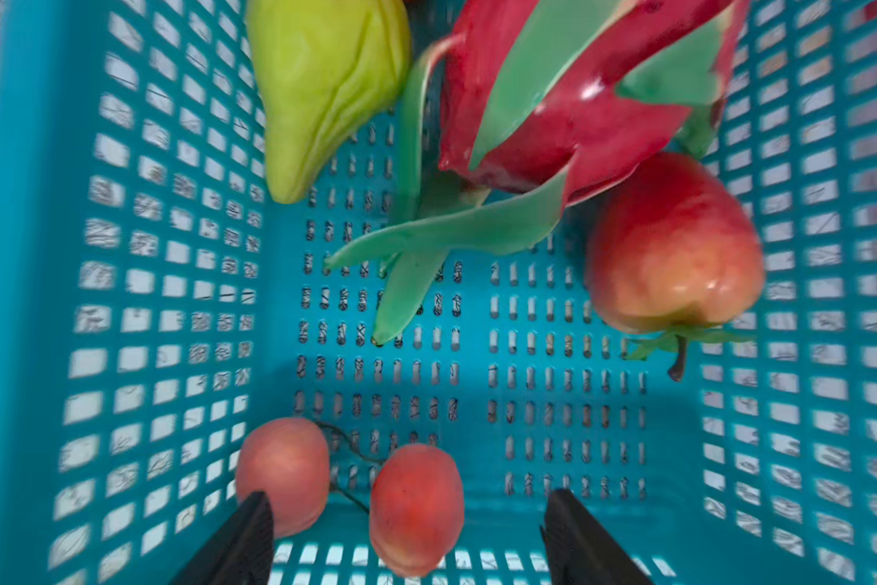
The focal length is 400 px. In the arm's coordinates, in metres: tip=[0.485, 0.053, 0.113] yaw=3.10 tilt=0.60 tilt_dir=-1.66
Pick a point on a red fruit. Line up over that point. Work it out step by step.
Red fruit: at (418, 491)
Spot straight below the gripper: (400, 444)
Offset right in the image ≈ 0.007 m
Offset up in the image ≈ -0.014 m
Image right, in the arm's axes = (cos(yaw), sin(yaw)) = (cos(3.10), sin(3.10)) = (-0.999, 0.042)
Image up, in the arm's axes = (-sin(yaw), cos(yaw)) = (-0.042, -0.999)
Move = offset right × image right + offset up × image up = 0.007 × (-0.999, 0.042) + (-0.014) × (-0.042, -0.999) = (-0.006, 0.014) m
Goal = tip + move = (0.485, 0.053) + (-0.006, 0.014) = (0.479, 0.067) m
Length of the move = √((-0.006)² + 0.014²) = 0.015 m
Already lined up (within 0.02 m)? 0.015 < 0.02, so yes
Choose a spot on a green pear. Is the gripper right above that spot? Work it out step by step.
Green pear: at (330, 38)
Spot straight below the gripper: (400, 444)
Offset right in the image ≈ -0.025 m
Offset up in the image ≈ 0.134 m
Image right, in the arm's axes = (cos(yaw), sin(yaw)) = (cos(3.10), sin(3.10)) = (-0.999, 0.042)
Image up, in the arm's axes = (-sin(yaw), cos(yaw)) = (-0.042, -0.999)
Move = offset right × image right + offset up × image up = -0.025 × (-0.999, 0.042) + 0.134 × (-0.042, -0.999) = (0.019, -0.135) m
Goal = tip + move = (0.485, 0.053) + (0.019, -0.135) = (0.504, -0.082) m
Length of the move = √(0.019² + (-0.135)²) = 0.136 m
Lined up (within 0.02 m)? 0.136 ≥ 0.02, so no
